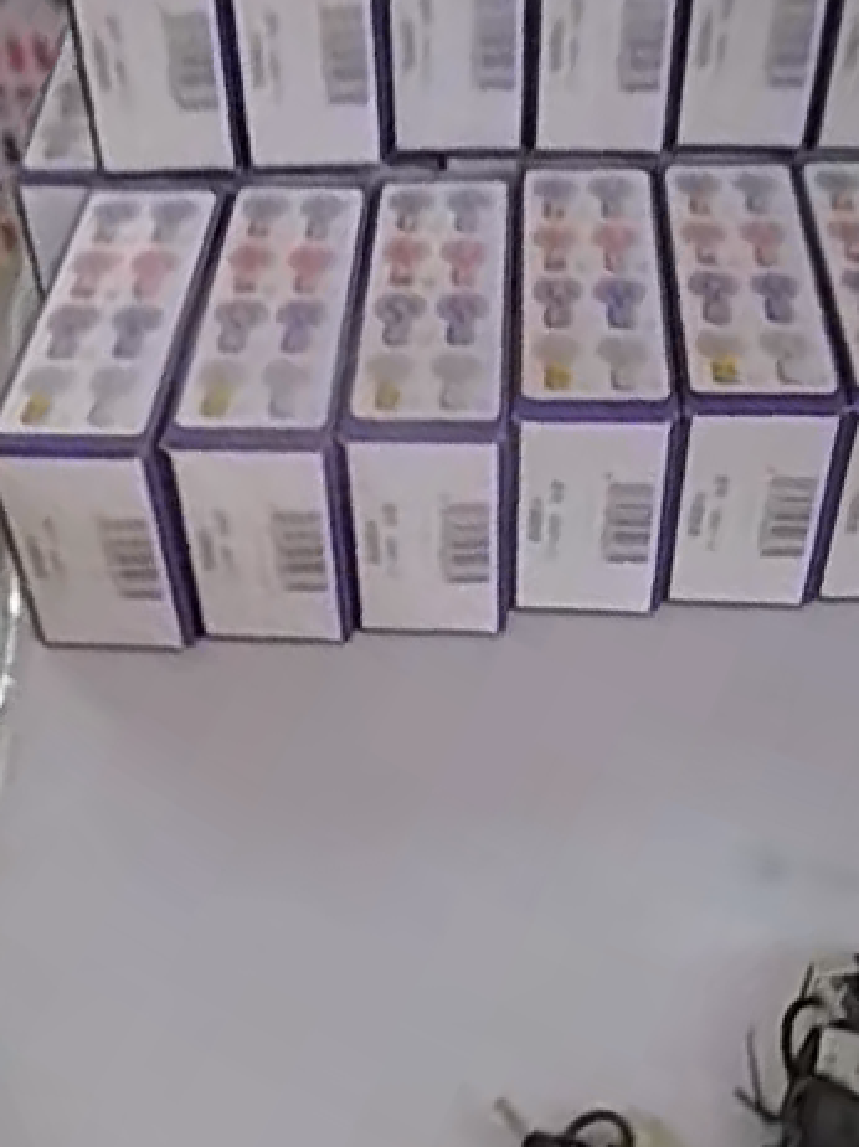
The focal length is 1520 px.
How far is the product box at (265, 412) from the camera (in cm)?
47.3
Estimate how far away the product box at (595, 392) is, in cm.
48.5
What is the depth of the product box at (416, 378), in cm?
47.6
